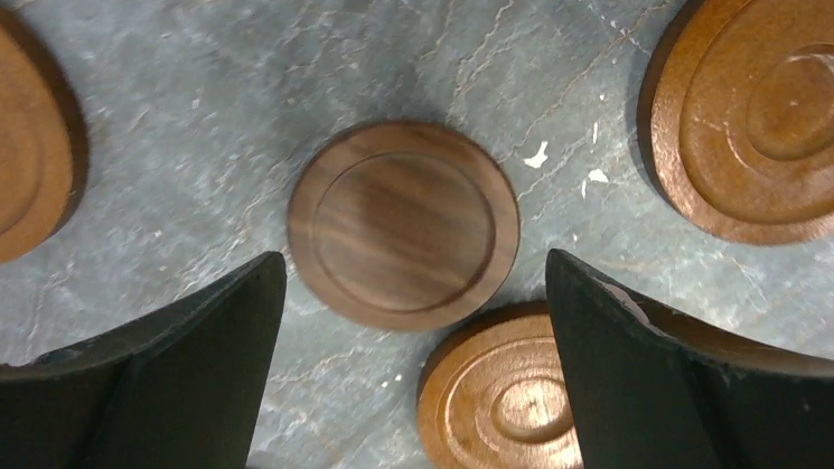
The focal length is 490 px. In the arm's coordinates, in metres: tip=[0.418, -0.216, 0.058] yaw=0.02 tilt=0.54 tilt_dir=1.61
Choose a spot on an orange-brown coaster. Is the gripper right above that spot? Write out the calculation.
Orange-brown coaster: at (11, 132)
Spot straight below the gripper: (415, 218)
Gap right in the image ≈ -0.139 m
Gap up in the image ≈ 0.035 m
Image right, in the arm's axes = (cos(yaw), sin(yaw)) = (cos(0.02), sin(0.02)) = (1.000, 0.020)
Image up, in the arm's axes = (-sin(yaw), cos(yaw)) = (-0.020, 1.000)
Move = gap right × image right + gap up × image up = -0.139 × (1.000, 0.020) + 0.035 × (-0.020, 1.000) = (-0.140, 0.032) m
Target = tip + move = (0.418, -0.216) + (-0.140, 0.032) = (0.278, -0.184) m
Length of the move = √((-0.140)² + 0.032²) = 0.144 m
Lined up (within 0.02 m)? 0.144 ≥ 0.02, so no
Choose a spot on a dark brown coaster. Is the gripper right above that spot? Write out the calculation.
Dark brown coaster: at (403, 225)
Spot straight below the gripper: (415, 218)
Gap right in the image ≈ -0.004 m
Gap up in the image ≈ -0.003 m
Image right, in the arm's axes = (cos(yaw), sin(yaw)) = (cos(0.02), sin(0.02)) = (1.000, 0.020)
Image up, in the arm's axes = (-sin(yaw), cos(yaw)) = (-0.020, 1.000)
Move = gap right × image right + gap up × image up = -0.004 × (1.000, 0.020) + (-0.003) × (-0.020, 1.000) = (-0.004, -0.003) m
Target = tip + move = (0.418, -0.216) + (-0.004, -0.003) = (0.414, -0.219) m
Length of the move = √((-0.004)² + (-0.003)²) = 0.005 m
Lined up (within 0.02 m)? 0.005 < 0.02, so yes
